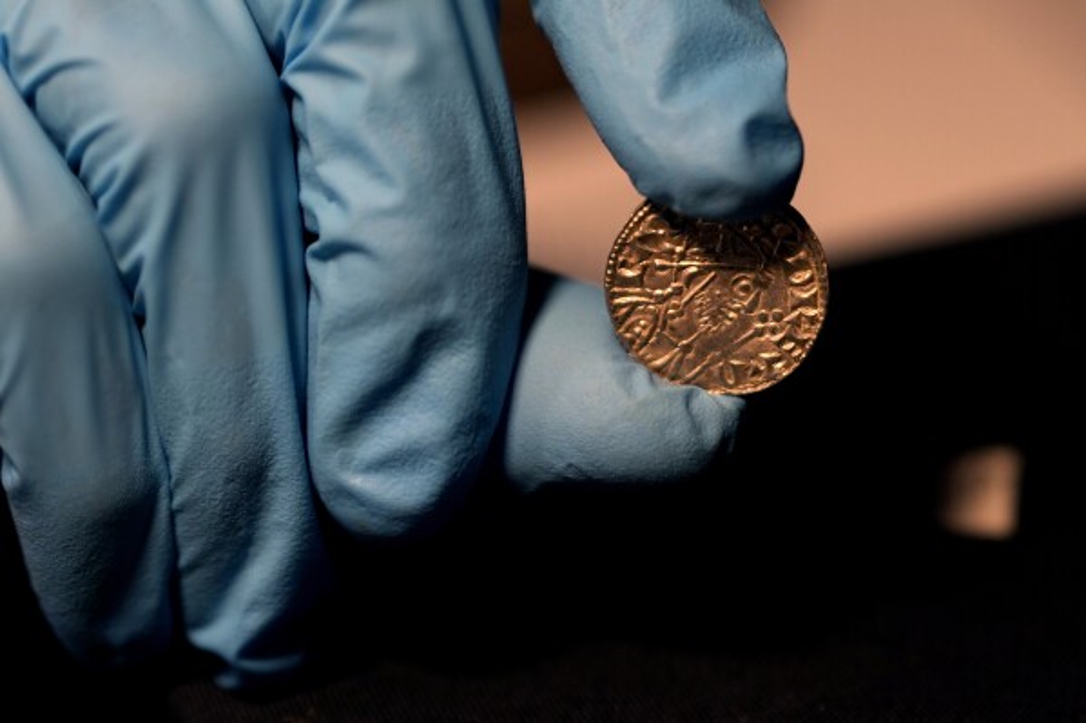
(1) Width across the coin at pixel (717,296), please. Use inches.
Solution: roughly 0.7 in
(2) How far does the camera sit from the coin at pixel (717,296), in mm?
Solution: roughly 186 mm
